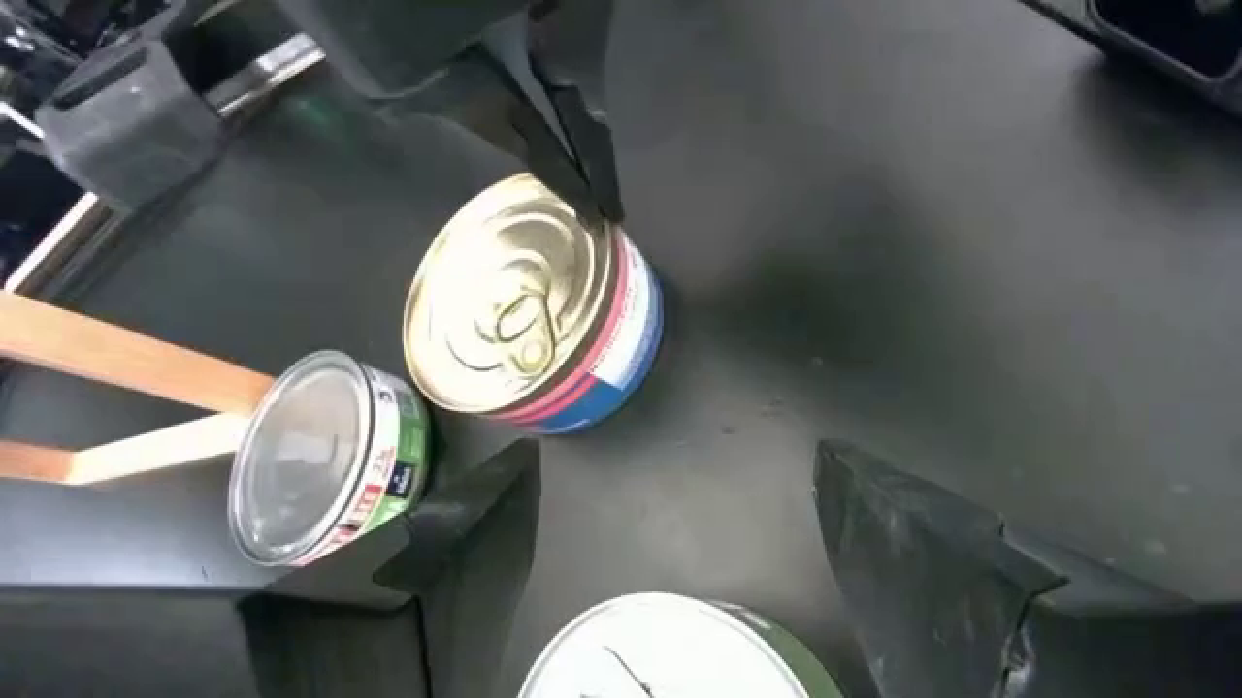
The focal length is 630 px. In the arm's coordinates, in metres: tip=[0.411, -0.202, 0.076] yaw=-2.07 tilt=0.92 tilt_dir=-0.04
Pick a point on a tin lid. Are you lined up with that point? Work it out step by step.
Tin lid: pixel (299, 462)
Spot straight below the gripper: (814, 534)
Error right in the picture ≈ -0.187 m
Error up in the picture ≈ 0.037 m
Picture right, in the arm's axes = (cos(yaw), sin(yaw)) = (cos(-2.07), sin(-2.07)) = (-0.479, -0.878)
Picture up, in the arm's axes = (-sin(yaw), cos(yaw)) = (0.878, -0.479)
Move = error right × picture right + error up × picture up = -0.187 × (-0.479, -0.878) + 0.037 × (0.878, -0.479) = (0.122, 0.146) m
New position = tip + move = (0.411, -0.202) + (0.122, 0.146) = (0.533, -0.056) m
Distance to move = √(0.122² + 0.146²) = 0.190 m
Lined up (within 0.02 m)? 0.190 ≥ 0.02, so no
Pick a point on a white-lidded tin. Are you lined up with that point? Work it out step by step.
White-lidded tin: pixel (656, 646)
Spot straight below the gripper: (814, 534)
Error right in the picture ≈ -0.033 m
Error up in the picture ≈ -0.029 m
Picture right, in the arm's axes = (cos(yaw), sin(yaw)) = (cos(-2.07), sin(-2.07)) = (-0.479, -0.878)
Picture up, in the arm's axes = (-sin(yaw), cos(yaw)) = (0.878, -0.479)
Move = error right × picture right + error up × picture up = -0.033 × (-0.479, -0.878) + (-0.029) × (0.878, -0.479) = (-0.010, 0.043) m
New position = tip + move = (0.411, -0.202) + (-0.010, 0.043) = (0.401, -0.159) m
Distance to move = √((-0.010)² + 0.043²) = 0.044 m
Lined up (within 0.02 m)? 0.044 ≥ 0.02, so no
